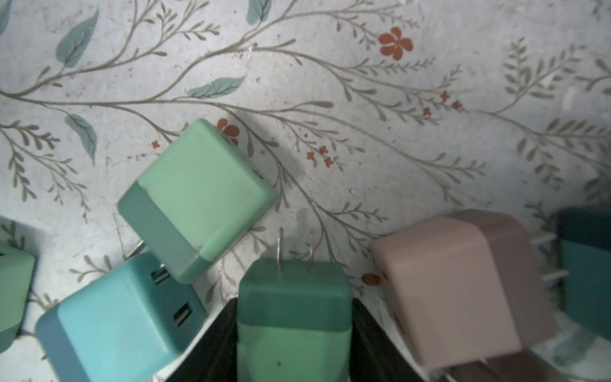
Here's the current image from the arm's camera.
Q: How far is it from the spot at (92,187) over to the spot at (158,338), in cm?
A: 7.9 cm
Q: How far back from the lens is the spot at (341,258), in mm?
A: 99 mm
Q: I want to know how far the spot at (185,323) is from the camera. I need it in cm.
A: 8.8 cm
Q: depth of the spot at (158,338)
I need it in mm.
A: 78 mm
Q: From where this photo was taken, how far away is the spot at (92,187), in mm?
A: 107 mm
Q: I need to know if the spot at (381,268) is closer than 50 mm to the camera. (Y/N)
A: N
